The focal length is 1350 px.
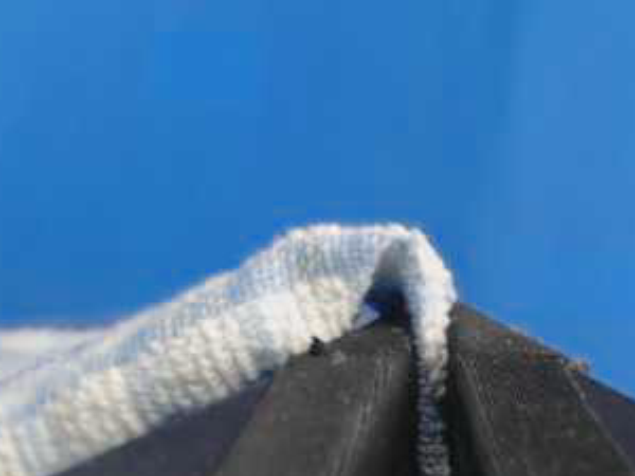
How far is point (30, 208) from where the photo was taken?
32.2cm

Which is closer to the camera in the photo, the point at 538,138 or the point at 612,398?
the point at 612,398

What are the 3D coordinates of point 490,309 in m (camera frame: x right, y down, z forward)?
(0.043, 0.018, 0.335)

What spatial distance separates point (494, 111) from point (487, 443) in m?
0.260

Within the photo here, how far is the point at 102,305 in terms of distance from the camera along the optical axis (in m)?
0.314

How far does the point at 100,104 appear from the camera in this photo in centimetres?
33.8

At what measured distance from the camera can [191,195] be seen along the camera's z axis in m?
0.332

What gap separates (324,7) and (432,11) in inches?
1.20

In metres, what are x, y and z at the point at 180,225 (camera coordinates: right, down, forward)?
(-0.033, -0.003, 0.328)

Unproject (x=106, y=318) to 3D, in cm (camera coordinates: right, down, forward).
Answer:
(-4.8, 1.9, 31.3)

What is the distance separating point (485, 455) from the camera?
0.350ft

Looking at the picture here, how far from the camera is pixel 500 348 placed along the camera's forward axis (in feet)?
0.461

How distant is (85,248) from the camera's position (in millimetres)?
320

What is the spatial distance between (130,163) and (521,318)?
0.104 m

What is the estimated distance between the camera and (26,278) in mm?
314

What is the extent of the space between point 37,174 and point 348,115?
8.1 cm

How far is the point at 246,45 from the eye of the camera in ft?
1.164

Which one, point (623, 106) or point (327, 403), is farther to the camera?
point (623, 106)

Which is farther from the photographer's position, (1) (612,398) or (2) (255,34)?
(2) (255,34)

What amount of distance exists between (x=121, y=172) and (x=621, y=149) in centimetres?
13.5

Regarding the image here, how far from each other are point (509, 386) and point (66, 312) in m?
0.202
